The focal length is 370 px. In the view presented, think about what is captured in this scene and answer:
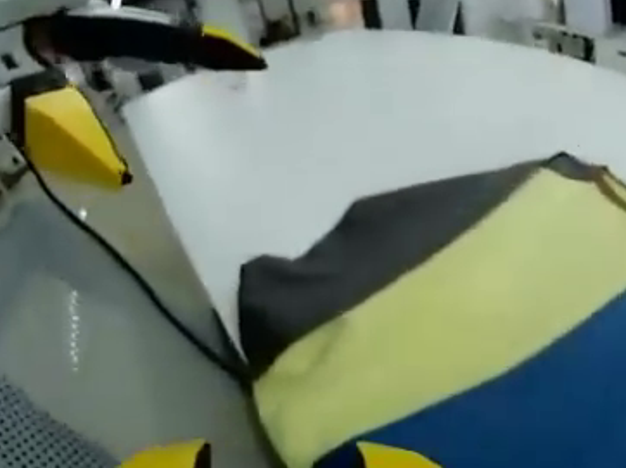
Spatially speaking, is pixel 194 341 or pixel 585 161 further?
pixel 585 161

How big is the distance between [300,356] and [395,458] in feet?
0.412

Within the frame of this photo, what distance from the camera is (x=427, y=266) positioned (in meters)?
0.239

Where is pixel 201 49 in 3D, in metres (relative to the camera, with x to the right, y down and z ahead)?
(-0.065, -0.118, 0.201)

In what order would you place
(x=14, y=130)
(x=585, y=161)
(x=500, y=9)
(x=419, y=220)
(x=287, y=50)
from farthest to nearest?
(x=500, y=9), (x=287, y=50), (x=585, y=161), (x=419, y=220), (x=14, y=130)

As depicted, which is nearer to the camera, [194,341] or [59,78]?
[59,78]

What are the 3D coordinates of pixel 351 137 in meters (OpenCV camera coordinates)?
(0.054, -0.132, 0.486)

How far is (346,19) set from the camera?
16.117 feet

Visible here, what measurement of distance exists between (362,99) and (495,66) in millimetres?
411

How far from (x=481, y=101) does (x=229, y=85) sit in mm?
733

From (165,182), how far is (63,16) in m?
0.367

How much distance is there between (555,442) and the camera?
0.133 metres

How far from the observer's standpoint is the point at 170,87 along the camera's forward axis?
138.5 cm

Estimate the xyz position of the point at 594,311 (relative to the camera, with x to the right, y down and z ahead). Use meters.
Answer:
(0.193, 0.044, 0.192)

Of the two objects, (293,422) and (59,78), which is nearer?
(59,78)

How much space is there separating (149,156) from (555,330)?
2.211 ft

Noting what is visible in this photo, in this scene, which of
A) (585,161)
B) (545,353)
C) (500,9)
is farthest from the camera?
(500,9)

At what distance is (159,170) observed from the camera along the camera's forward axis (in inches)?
21.74

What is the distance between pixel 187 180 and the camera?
0.488 metres

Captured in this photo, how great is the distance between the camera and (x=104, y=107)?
15.052 feet

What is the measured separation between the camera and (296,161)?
1.499 ft

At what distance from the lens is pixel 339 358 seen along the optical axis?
0.202m

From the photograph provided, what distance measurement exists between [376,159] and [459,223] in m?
0.172
